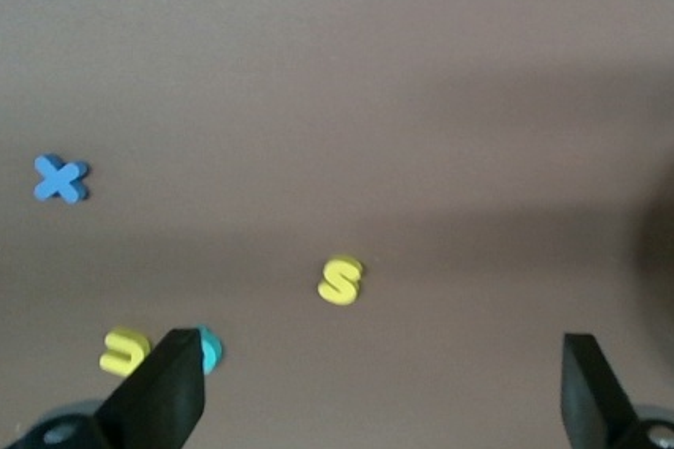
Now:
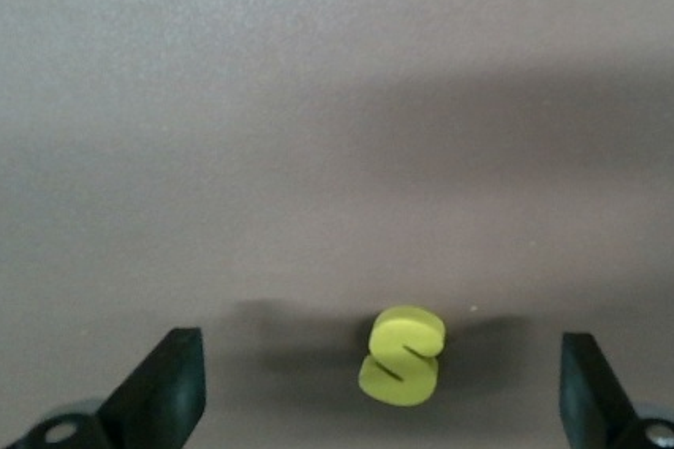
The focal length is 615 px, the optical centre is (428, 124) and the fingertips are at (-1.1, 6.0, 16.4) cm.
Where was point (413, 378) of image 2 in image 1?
[345, 290]
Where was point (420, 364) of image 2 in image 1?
[348, 284]
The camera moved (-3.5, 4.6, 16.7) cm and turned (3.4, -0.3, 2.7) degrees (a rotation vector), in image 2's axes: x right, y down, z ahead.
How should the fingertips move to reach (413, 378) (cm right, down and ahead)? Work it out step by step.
Match in image 1: (345, 290)
Lens distortion: small
Corrected for the turn = (345, 290) rotated by (-3.4, 0.3, -2.7) degrees = (356, 333)
Disparity in x = 356 − 413 = -57 px
Pixels from centre = 356 − 428 = -72 px
Depth = (focal length × move right − pixels from centre × move ahead) ÷ disparity = (615 × (-3.5) − (-72) × 16.7) ÷ (-57) = (-2152.5 − (-1202.4)) ÷ (-57) = -950.1 ÷ (-57) = 16.7 cm
Right of the camera = (x − centre x) × depth ÷ focal length = (413 − 428) × 16.7 ÷ 615 = -0.4 cm
Down from the camera = (y − centre y) × depth ÷ focal length = (378 − 124) × 16.7 ÷ 615 = 6.9 cm
From the fingertips = (right, down, depth) − fingertips = (-0.4, 6.9, 16.7) − (-1.1, 6.0, 16.4) = (0.7, 0.9, 0.3) cm
Between the fingers? maybe
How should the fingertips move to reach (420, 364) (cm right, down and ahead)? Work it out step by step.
Match in image 1: (348, 284)
Lens distortion: small
Corrected for the turn = (348, 284) rotated by (-3.4, 0.3, -2.7) degrees = (359, 327)
Disparity in x = 359 − 420 = -61 px
Pixels from centre = 359 − 428 = -69 px
Depth = (focal length × move right − pixels from centre × move ahead) ÷ disparity = (615 × (-3.5) − (-69) × 16.7) ÷ (-61) = (-2152.5 − (-1152.3)) ÷ (-61) = -1000.2 ÷ (-61) = 16.4 cm
Right of the camera = (x − centre x) × depth ÷ focal length = (420 − 428) × 16.4 ÷ 615 = -0.2 cm
Down from the camera = (y − centre y) × depth ÷ focal length = (364 − 124) × 16.4 ÷ 615 = 6.4 cm
From the fingertips = (right, down, depth) − fingertips = (-0.2, 6.4, 16.4) − (-1.1, 6.0, 16.4) = (0.9, 0.4, 0.0) cm
Between the fingers? yes
